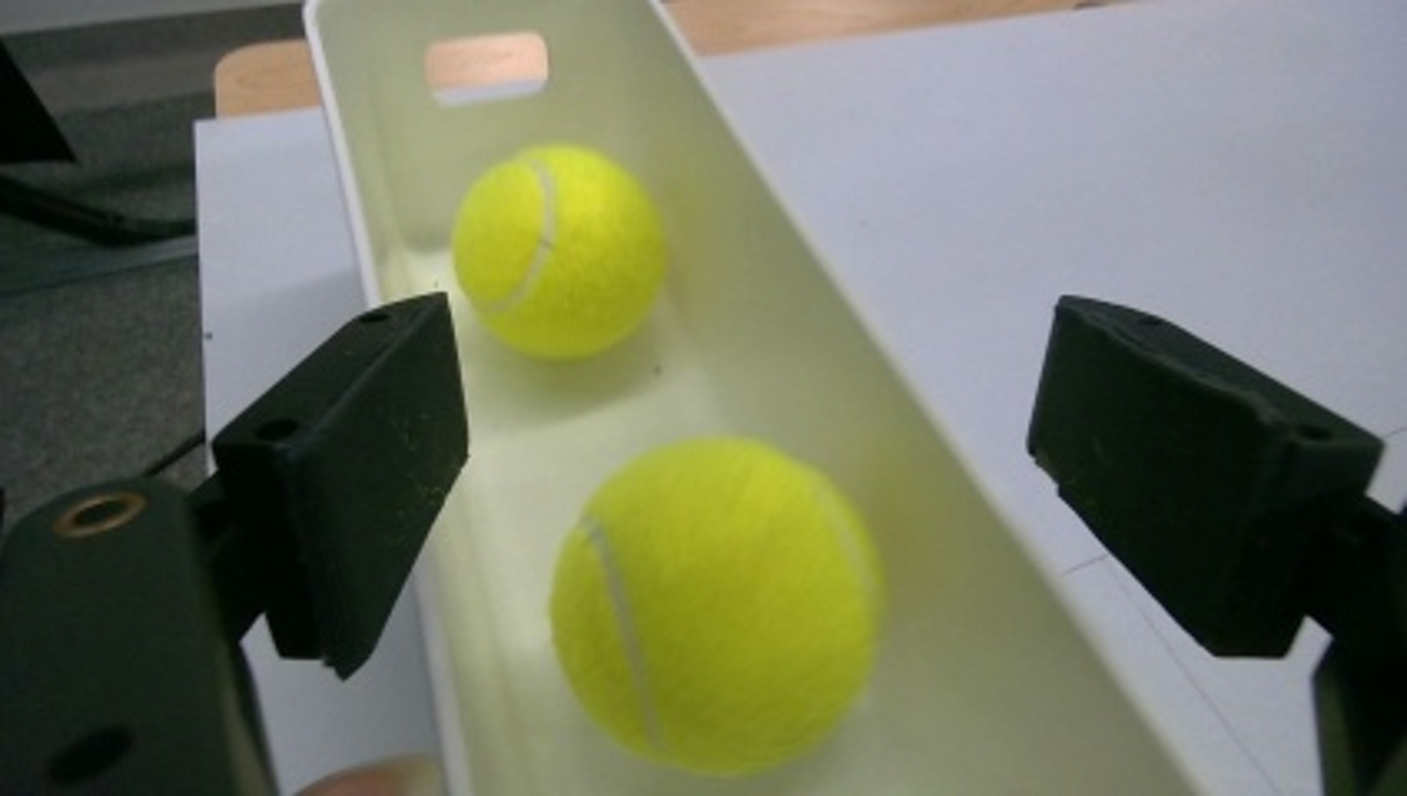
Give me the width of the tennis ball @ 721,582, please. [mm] 67mm.
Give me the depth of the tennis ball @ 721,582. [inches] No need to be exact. 5in.
